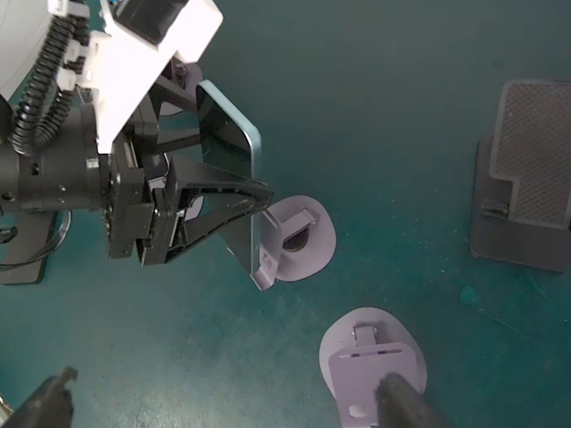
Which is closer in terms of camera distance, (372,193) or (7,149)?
(7,149)

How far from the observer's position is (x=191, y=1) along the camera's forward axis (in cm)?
17.3

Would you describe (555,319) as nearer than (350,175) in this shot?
Yes

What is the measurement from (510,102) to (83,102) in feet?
0.93

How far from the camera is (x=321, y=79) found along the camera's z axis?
1.598ft

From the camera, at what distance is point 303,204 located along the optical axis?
1.433 ft

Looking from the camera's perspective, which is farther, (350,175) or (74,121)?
(350,175)

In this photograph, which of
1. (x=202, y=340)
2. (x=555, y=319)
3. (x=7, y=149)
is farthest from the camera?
(x=202, y=340)

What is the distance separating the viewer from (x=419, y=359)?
1.207 feet

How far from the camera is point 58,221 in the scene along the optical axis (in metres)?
0.51

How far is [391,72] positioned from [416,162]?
0.11m

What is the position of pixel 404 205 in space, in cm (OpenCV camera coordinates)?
(11.2, -1.0, 41.4)

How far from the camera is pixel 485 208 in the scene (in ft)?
1.07

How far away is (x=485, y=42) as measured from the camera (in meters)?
0.45

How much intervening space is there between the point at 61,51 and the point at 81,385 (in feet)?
1.27

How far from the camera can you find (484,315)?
369mm

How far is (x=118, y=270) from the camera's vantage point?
465mm

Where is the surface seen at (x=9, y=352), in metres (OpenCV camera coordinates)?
(-0.341, 0.162, 0.463)

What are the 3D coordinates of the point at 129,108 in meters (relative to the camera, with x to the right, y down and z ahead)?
(-0.079, -0.051, 0.189)

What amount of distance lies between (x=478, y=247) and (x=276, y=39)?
1.110 ft

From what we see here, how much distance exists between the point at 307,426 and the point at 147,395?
0.531 feet

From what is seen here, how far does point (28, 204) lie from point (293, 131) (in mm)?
326

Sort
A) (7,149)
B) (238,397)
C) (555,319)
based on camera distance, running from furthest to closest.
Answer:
(238,397)
(555,319)
(7,149)
